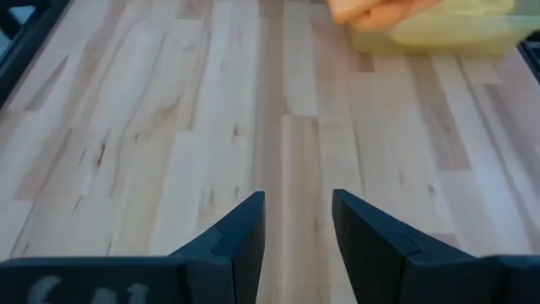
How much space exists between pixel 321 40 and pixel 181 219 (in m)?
0.324

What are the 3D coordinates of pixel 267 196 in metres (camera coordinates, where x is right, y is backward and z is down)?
(-0.005, -0.294, 0.044)

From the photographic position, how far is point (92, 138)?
325 millimetres

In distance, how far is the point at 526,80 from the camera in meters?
0.385

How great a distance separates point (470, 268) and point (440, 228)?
0.286 meters

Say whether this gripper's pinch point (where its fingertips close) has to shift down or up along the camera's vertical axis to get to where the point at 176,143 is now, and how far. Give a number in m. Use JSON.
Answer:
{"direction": "up", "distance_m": 0.032}

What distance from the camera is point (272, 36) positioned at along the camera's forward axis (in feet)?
1.375

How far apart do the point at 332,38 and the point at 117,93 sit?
0.320m

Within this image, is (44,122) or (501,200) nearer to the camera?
(501,200)

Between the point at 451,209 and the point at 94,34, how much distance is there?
539 mm

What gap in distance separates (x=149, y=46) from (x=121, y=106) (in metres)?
0.113

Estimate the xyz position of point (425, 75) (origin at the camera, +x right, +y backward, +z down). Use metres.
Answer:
(0.218, -0.386, -0.113)

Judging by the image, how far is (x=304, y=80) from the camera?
0.376 metres

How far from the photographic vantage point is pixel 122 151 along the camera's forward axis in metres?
0.317

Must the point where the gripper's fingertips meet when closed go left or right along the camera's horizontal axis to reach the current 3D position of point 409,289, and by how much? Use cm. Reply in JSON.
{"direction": "right", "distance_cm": 1.8}

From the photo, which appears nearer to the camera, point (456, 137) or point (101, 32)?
point (456, 137)

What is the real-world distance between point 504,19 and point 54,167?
59.7 cm

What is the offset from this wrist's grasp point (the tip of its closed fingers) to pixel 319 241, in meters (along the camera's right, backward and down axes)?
(0.037, -0.163, 0.067)

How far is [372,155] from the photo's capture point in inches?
12.64

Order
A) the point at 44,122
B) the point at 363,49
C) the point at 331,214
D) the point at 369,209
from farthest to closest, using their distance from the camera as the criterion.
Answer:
the point at 363,49
the point at 44,122
the point at 331,214
the point at 369,209

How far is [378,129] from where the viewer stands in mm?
339

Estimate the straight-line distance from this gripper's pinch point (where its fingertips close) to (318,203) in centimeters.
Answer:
18.9

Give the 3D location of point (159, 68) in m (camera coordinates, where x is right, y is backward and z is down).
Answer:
(-0.160, -0.382, -0.121)

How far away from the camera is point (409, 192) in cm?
30.0

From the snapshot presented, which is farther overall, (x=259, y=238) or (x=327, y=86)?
(x=327, y=86)

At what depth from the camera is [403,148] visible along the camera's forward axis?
1.071 feet

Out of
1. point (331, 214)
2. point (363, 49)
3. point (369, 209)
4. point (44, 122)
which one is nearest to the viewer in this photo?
point (369, 209)
